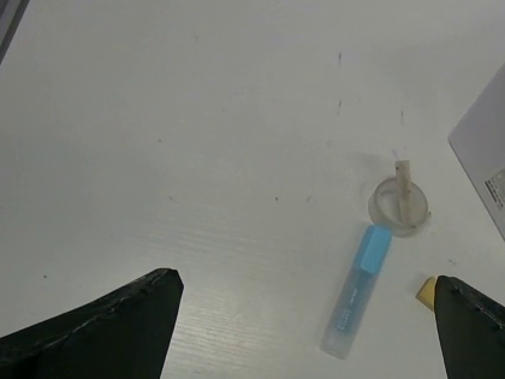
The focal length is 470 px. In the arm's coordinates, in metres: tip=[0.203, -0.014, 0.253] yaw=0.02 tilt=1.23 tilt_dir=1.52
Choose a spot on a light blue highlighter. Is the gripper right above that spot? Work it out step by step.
Light blue highlighter: at (375, 243)
Going straight down, the gripper lands at: (256, 353)
Gap right in the image ≈ 0.096 m
Gap up in the image ≈ 0.093 m
Image right, in the arm's axes = (cos(yaw), sin(yaw)) = (cos(0.02), sin(0.02)) = (1.000, 0.020)
Image up, in the arm's axes = (-sin(yaw), cos(yaw)) = (-0.020, 1.000)
Move = gap right * image right + gap up * image up = 0.096 * (1.000, 0.020) + 0.093 * (-0.020, 1.000) = (0.094, 0.095) m
New position = tip + move = (0.203, -0.014) + (0.094, 0.095) = (0.297, 0.081) m
Length of the move = sqrt(0.094^2 + 0.095^2) = 0.134 m
Lined up (within 0.02 m)? 0.134 >= 0.02, so no
